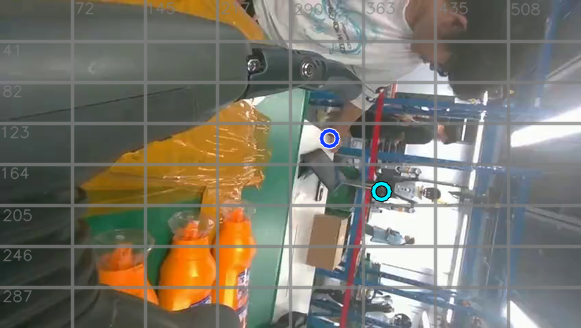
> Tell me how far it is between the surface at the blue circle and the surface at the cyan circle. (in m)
Roughly 2.36 metres.
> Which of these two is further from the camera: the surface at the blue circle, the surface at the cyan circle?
The surface at the cyan circle is the farther one.
